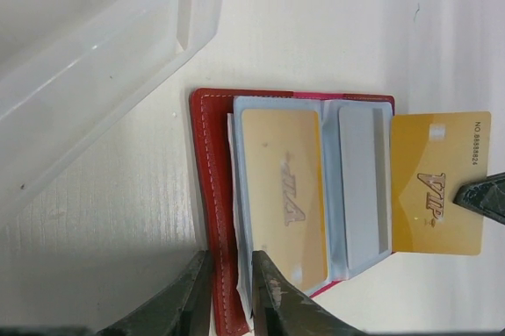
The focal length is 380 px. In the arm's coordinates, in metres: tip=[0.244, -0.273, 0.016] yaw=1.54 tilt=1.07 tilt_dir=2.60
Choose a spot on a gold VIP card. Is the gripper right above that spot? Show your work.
Gold VIP card: pixel (433, 175)
Spot straight below the gripper: (227, 258)
Error right in the image ≈ 0.140 m
Error up in the image ≈ 0.039 m
Image right, in the arm's axes = (cos(yaw), sin(yaw)) = (cos(1.54), sin(1.54)) = (0.031, 1.000)
Image up, in the arm's axes = (-sin(yaw), cos(yaw)) = (-1.000, 0.031)
Move = error right * image right + error up * image up = 0.140 * (0.031, 1.000) + 0.039 * (-1.000, 0.031) = (-0.035, 0.141) m
Goal = tip + move = (0.244, -0.273) + (-0.035, 0.141) = (0.209, -0.132) m
Distance to move = sqrt((-0.035)^2 + 0.141^2) = 0.145 m
Lined up (within 0.02 m)? 0.145 >= 0.02, so no
